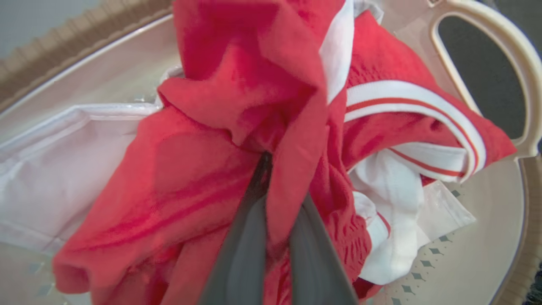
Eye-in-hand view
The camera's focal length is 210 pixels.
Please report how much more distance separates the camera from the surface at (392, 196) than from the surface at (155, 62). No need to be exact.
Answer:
roughly 23 mm
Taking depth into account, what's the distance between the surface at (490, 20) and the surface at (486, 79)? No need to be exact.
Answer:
roughly 36 mm
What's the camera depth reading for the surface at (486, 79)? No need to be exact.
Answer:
roughly 126 mm
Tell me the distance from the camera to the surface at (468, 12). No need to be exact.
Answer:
roughly 114 mm
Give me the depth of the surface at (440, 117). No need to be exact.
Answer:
roughly 111 mm
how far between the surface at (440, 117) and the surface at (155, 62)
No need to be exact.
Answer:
roughly 157 mm
